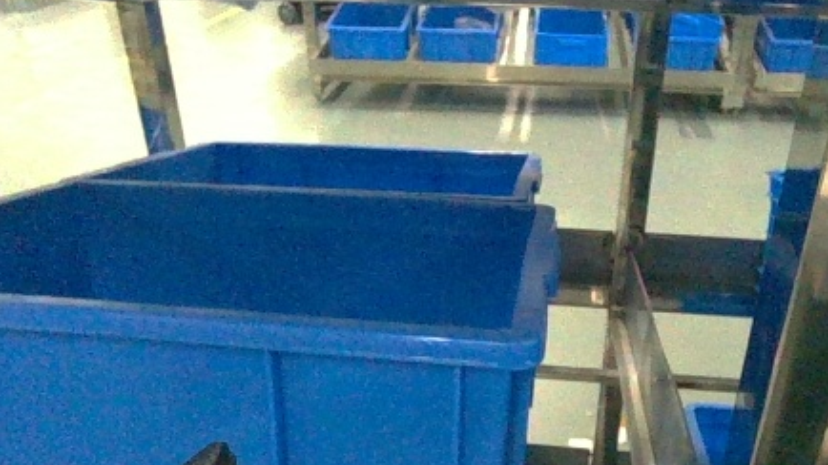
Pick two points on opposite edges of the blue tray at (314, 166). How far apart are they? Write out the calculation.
True span ≈ 47.8 cm
Edges: (143, 158), (541, 178)
Span in pixels = sqrt((541 - 143)^2 + (178 - 158)^2) = 399 px
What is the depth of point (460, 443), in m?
0.403
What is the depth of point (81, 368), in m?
0.412
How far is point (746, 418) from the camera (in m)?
0.313
